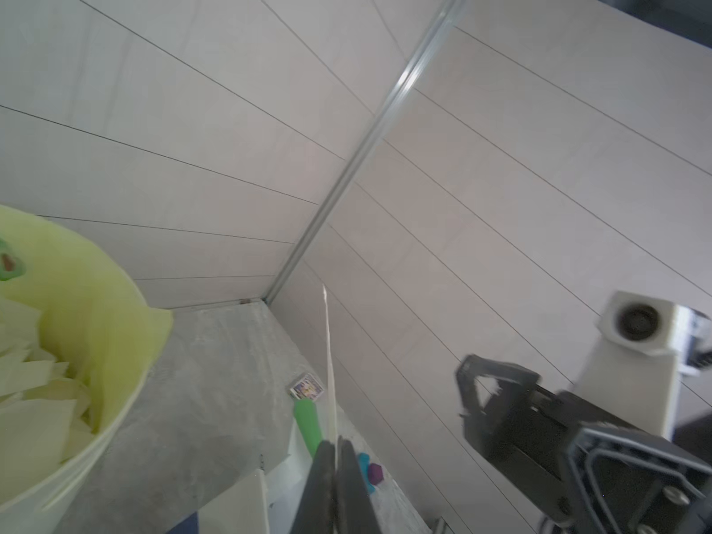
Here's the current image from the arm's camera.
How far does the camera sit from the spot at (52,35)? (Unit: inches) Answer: 11.7 inches
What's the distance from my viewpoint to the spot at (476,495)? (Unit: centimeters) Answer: 66.8 centimeters
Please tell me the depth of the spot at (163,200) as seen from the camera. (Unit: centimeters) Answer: 49.3 centimeters
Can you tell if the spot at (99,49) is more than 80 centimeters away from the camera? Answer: no
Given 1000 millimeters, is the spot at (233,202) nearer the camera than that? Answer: yes
